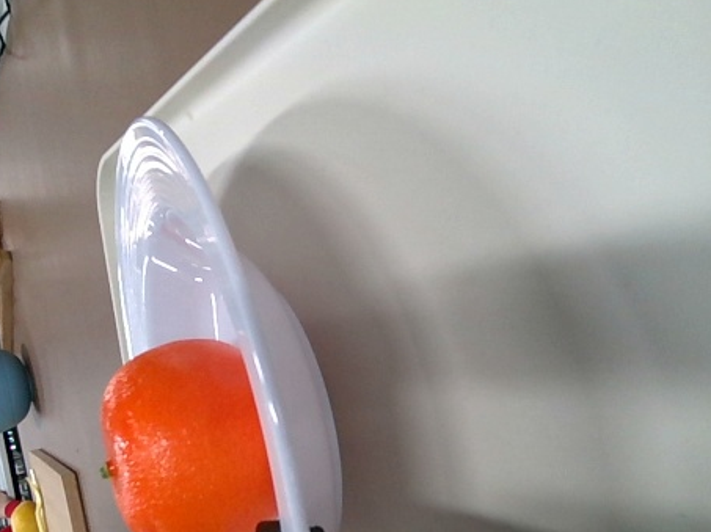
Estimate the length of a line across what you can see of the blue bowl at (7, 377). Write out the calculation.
Physical span ≈ 11.4 cm
Edge pixels: (1, 350), (15, 424)
Span in the image = √((15 − 1)² + (424 − 350)²) = 75 px
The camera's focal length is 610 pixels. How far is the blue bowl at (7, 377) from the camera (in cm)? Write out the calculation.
Distance = focal length × physical span / span in the image = 610 × 11.4 / 75 = 92.7 cm
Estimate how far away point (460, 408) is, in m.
0.163
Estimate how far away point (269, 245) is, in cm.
23.2
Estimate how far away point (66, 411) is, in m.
0.702
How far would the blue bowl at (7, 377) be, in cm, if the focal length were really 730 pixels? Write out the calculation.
Distance = focal length × physical span / span in the image = 730 × 11.4 / 75 = 111.0 cm
